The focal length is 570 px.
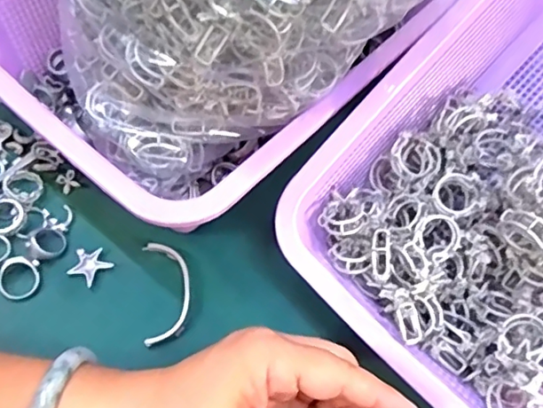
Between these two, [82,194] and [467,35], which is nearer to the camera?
[467,35]

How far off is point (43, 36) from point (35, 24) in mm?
10

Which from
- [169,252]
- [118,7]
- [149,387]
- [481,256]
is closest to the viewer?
[149,387]

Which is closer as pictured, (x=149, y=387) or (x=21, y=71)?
(x=149, y=387)

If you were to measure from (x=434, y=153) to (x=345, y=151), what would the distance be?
0.06 metres

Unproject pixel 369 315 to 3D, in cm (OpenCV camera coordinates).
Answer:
(5.4, 6.1, 31.0)

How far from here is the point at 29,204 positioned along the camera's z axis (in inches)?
14.39

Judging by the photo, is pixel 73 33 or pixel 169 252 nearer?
pixel 73 33

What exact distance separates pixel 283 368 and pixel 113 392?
0.08 m

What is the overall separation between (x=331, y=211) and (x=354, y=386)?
11.5 centimetres

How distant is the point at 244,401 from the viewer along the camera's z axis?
0.24 meters

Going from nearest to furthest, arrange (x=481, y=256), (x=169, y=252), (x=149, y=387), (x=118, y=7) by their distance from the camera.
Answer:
1. (x=149, y=387)
2. (x=118, y=7)
3. (x=481, y=256)
4. (x=169, y=252)

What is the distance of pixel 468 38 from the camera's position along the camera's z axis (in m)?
0.34

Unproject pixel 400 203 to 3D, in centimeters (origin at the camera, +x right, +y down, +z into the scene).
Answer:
(7.7, 0.0, 33.9)

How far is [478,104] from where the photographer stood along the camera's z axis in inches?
13.72

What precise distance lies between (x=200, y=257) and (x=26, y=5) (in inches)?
8.01

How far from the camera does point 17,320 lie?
330mm

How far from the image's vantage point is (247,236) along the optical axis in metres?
0.38

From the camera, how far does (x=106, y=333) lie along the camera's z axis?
0.33 m

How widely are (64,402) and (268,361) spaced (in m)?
0.09

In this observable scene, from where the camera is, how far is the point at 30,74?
0.39m

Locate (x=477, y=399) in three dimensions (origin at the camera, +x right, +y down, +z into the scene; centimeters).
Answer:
(10.9, 10.3, 29.9)

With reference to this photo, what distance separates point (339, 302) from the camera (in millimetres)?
310
